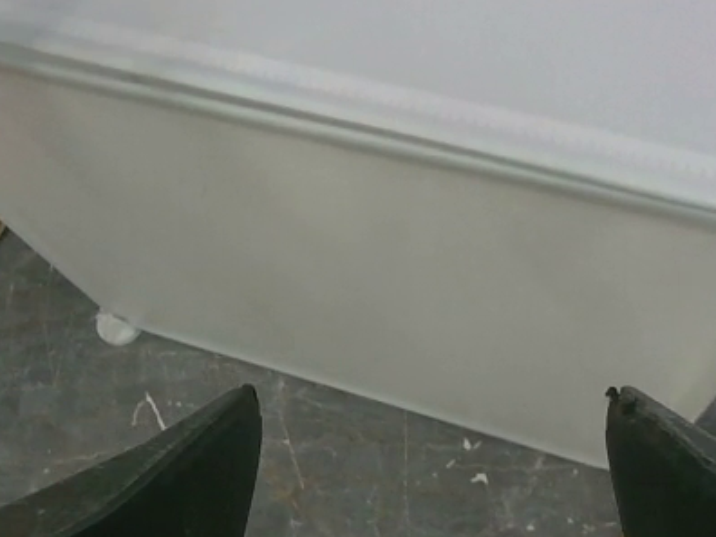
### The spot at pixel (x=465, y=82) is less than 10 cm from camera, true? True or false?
false

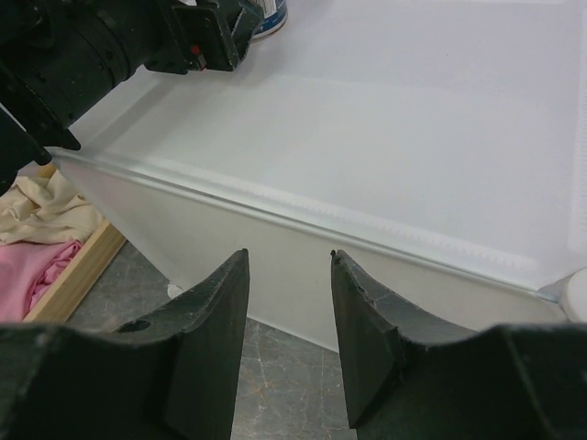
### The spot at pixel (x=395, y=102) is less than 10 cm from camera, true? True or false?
false

